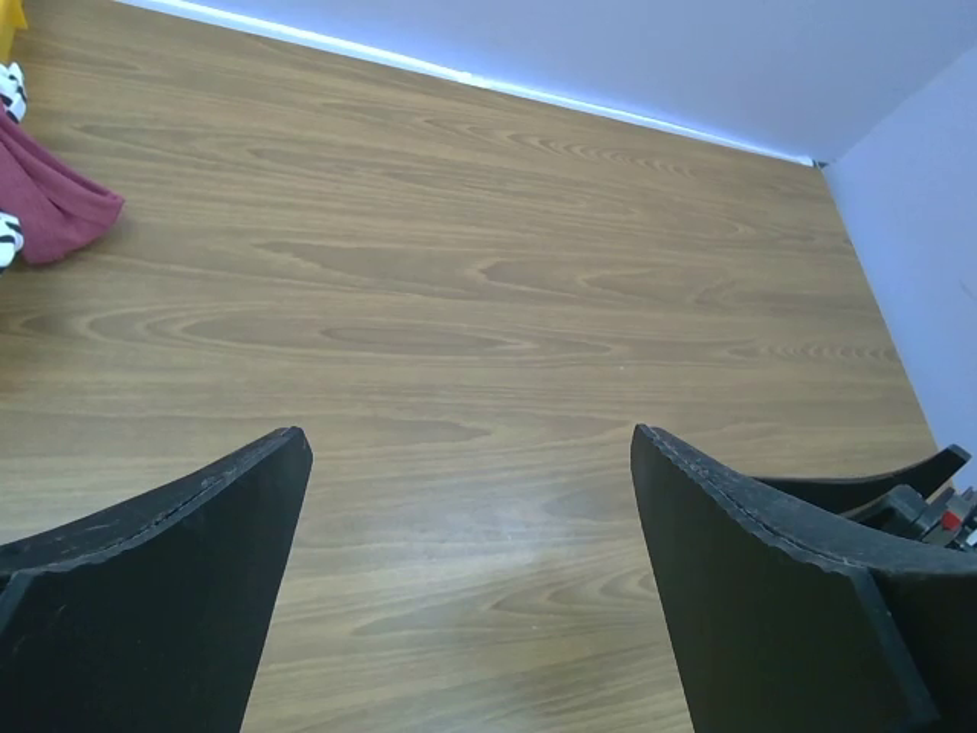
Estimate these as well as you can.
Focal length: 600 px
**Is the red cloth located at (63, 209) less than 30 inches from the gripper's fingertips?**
Yep.

